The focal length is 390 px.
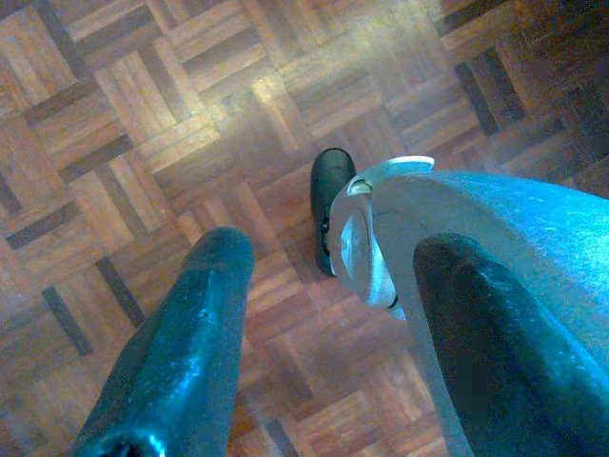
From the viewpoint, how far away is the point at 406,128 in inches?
24.45

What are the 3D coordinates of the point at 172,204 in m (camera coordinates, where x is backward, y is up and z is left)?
(-0.626, 0.037, 0.212)

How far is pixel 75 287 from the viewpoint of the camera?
63.8 cm

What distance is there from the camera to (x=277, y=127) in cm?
61.7

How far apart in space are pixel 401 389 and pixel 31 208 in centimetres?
69.7

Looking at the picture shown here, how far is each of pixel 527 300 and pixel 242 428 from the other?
28.13 inches

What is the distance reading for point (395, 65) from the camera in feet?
2.003

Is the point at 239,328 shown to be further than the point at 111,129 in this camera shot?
No

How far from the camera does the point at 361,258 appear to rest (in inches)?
11.00

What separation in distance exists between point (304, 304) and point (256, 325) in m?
0.089

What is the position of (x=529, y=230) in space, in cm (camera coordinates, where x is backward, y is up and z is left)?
(-11.0, -0.1, -6.6)

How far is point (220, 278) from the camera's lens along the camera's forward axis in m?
0.071

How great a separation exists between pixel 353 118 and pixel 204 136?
24.2 cm

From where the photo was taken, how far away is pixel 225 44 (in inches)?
23.66

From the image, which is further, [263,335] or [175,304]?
[263,335]

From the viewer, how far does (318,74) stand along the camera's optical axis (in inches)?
23.97

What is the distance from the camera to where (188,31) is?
59.8 centimetres

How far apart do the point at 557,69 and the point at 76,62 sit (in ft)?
2.536

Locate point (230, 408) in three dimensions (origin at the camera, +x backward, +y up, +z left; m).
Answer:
(-0.073, -0.035, 0.014)

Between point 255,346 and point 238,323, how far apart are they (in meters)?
0.616
